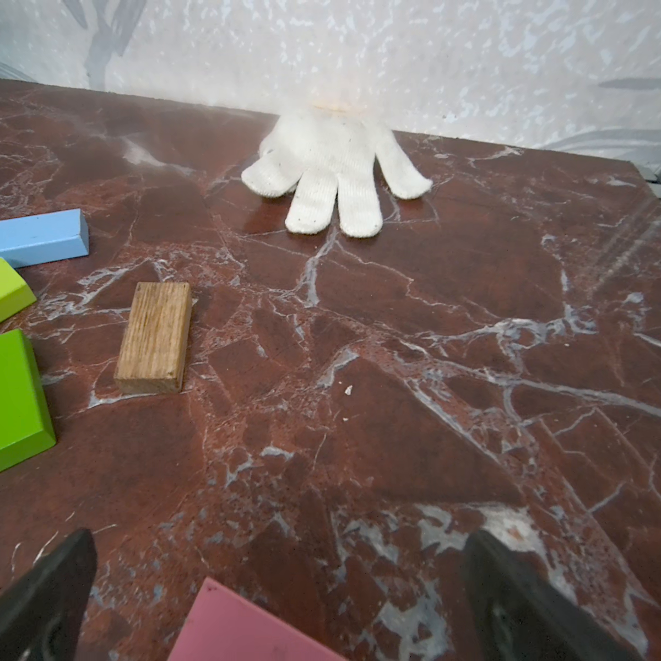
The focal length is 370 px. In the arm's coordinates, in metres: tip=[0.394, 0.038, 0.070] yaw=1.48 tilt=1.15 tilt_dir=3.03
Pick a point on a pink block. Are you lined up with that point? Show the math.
Pink block: pixel (247, 629)
Where the gripper would land if it went straight down: (273, 583)
Offset right in the picture ≈ -0.009 m
Offset up in the picture ≈ -0.015 m
Picture right, in the arm's axes = (cos(yaw), sin(yaw)) = (cos(1.48), sin(1.48)) = (0.091, 0.996)
Picture up, in the arm's axes = (-sin(yaw), cos(yaw)) = (-0.996, 0.091)
Move = offset right * picture right + offset up * picture up = -0.009 * (0.091, 0.996) + (-0.015) * (-0.996, 0.091) = (0.014, -0.010) m
Target = tip + move = (0.394, 0.038) + (0.014, -0.010) = (0.408, 0.028) m
Distance to move = sqrt(0.014^2 + (-0.010)^2) = 0.017 m
Lined up (within 0.02 m)? 0.017 < 0.02, so yes
